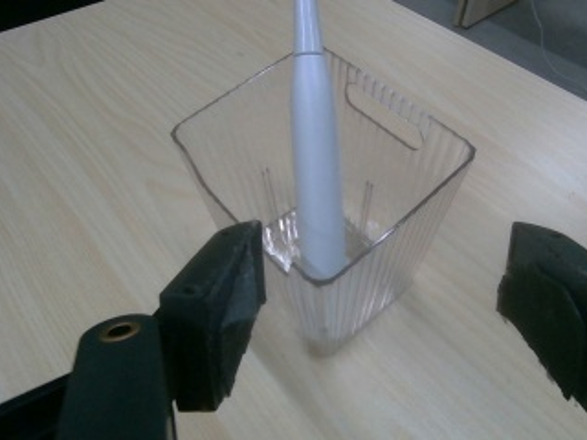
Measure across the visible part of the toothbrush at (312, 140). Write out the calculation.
Actual span ≈ 2.2 cm
Endpoints: (293, 142), (337, 138)
Span in pixels = √((337 - 293)² + (142 - 138)²) = 44 px
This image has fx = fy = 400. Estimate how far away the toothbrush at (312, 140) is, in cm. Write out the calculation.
Depth = focal length · actual span / span in pixels = 400 · 2.2 / 44 = 20.0 cm
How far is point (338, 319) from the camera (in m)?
0.184
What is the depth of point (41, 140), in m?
0.319
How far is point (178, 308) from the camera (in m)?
0.066
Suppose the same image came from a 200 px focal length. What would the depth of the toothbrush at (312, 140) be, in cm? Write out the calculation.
Depth = focal length · actual span / span in pixels = 200 · 2.2 / 44 = 10.0 cm
